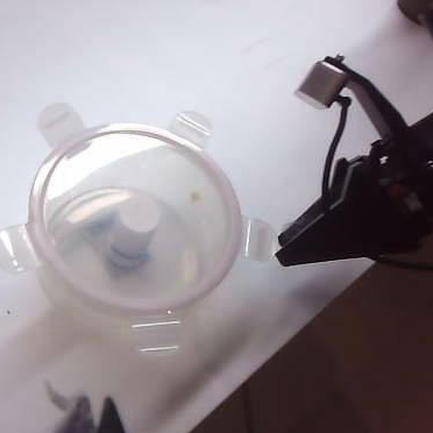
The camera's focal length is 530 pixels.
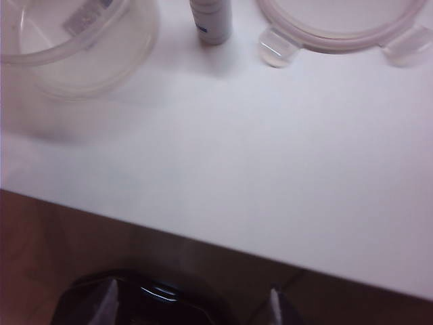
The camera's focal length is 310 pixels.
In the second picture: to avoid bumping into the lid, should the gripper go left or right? left
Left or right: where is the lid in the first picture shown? left
